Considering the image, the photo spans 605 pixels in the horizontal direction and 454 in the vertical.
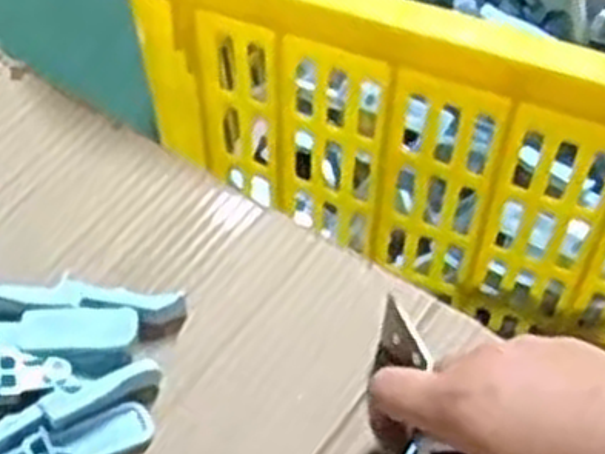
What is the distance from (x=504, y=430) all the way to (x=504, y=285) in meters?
0.309

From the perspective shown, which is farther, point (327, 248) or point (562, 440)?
point (327, 248)

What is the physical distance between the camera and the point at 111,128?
608mm

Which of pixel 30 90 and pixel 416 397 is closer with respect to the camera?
pixel 416 397

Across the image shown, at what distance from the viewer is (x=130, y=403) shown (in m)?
0.507

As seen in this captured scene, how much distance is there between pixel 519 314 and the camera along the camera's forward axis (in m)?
0.752

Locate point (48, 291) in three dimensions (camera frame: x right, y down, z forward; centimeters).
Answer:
(-11.6, 3.0, 52.7)

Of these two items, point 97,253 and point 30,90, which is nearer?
point 97,253

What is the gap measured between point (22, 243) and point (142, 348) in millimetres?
83

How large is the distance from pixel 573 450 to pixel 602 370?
0.137 feet

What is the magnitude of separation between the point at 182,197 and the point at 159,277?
0.154ft

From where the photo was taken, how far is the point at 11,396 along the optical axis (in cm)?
50.6

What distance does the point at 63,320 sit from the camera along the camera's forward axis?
52.1 centimetres

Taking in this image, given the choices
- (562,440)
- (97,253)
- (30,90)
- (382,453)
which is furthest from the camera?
(30,90)

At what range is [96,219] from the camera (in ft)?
1.889

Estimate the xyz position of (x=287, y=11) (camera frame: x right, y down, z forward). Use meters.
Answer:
(-0.007, -0.104, 0.556)

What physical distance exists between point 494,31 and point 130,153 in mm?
198

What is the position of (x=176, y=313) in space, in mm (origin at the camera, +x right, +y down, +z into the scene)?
(-59, 40, 534)

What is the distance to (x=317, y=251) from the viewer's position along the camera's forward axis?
0.570 meters

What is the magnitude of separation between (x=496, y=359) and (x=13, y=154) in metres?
0.281

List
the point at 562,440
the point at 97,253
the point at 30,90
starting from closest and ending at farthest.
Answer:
the point at 562,440 → the point at 97,253 → the point at 30,90

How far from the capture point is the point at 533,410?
42.5 centimetres

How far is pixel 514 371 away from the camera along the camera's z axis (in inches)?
17.46
